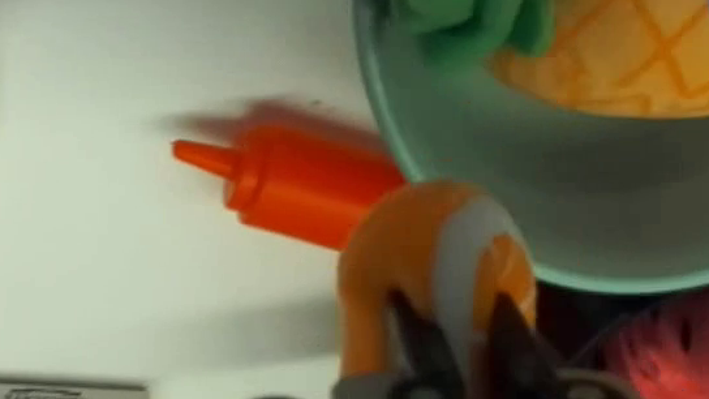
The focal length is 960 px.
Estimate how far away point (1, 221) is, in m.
0.325
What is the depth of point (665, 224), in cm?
26.8
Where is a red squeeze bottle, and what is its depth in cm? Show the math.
Location: (308, 184)
Endpoints: (269, 229), (298, 130)
Size in pixels = sqrt((298 - 269)^2 + (229 - 130)^2) = 103 px
Physical size ≈ 3.3 cm
Distance from the camera = focal length * physical size / size in pixels = 960 * 3.3 / 103 = 30.8 cm
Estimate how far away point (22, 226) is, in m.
0.327
